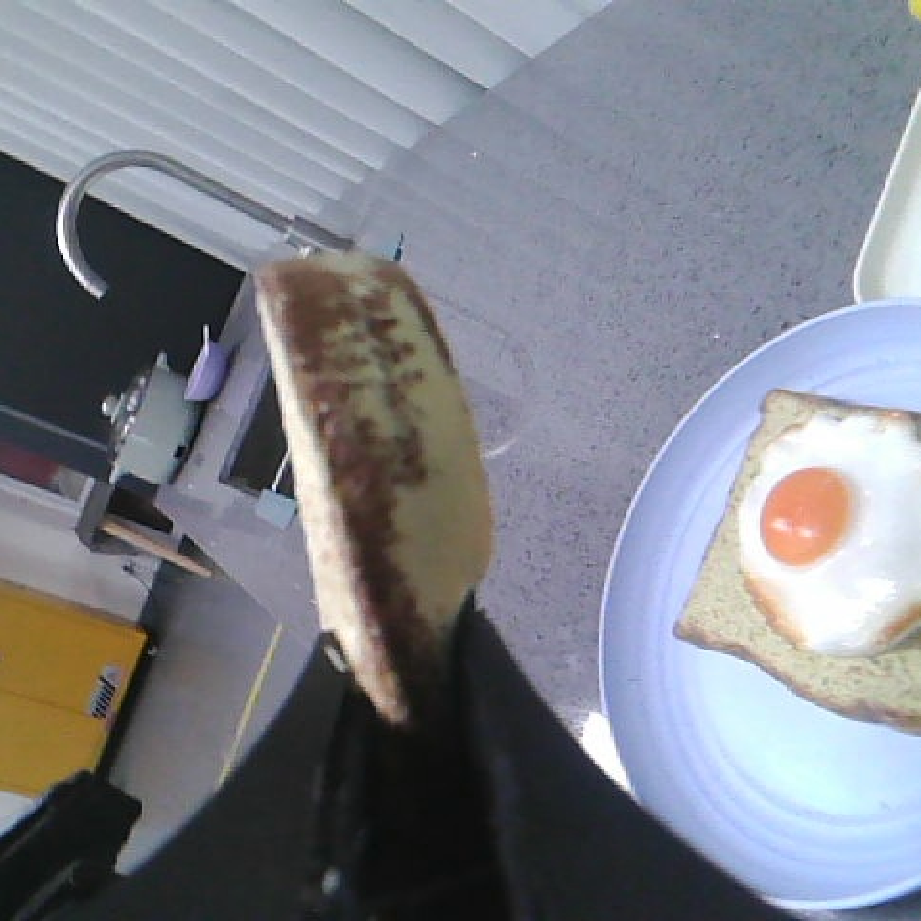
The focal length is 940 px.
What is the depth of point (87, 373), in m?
2.12
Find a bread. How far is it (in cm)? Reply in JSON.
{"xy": [390, 478], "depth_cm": 10.0}
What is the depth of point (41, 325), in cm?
208.7
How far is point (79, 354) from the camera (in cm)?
211.4
